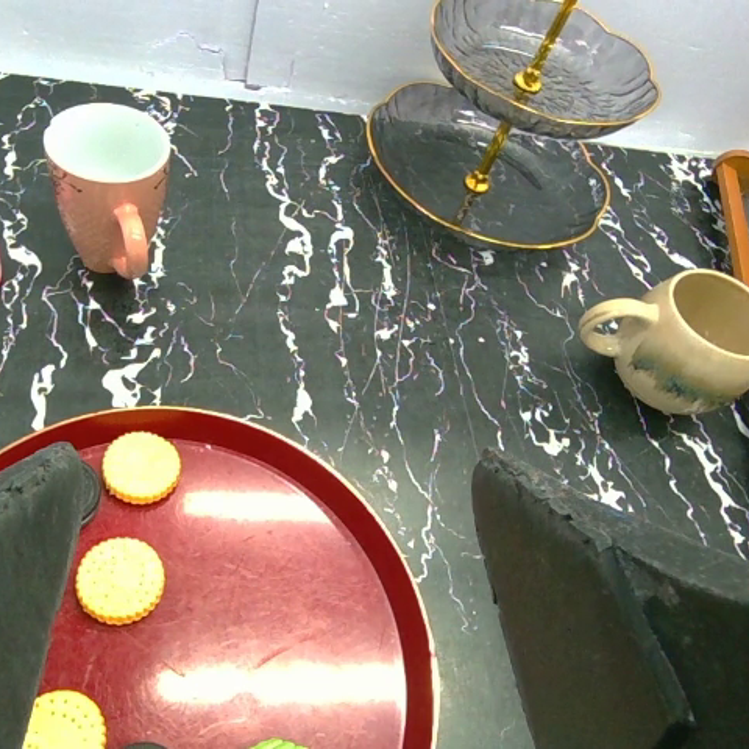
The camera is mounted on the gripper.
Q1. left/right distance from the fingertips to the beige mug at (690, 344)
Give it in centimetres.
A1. right 28.7

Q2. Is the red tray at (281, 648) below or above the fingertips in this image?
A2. Below

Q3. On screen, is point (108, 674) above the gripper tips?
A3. No

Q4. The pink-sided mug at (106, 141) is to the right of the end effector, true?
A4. No

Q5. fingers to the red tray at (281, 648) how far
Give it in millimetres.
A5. 269

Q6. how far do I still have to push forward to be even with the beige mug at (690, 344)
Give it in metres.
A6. 0.239

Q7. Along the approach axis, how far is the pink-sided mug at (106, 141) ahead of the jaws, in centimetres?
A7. 33.0

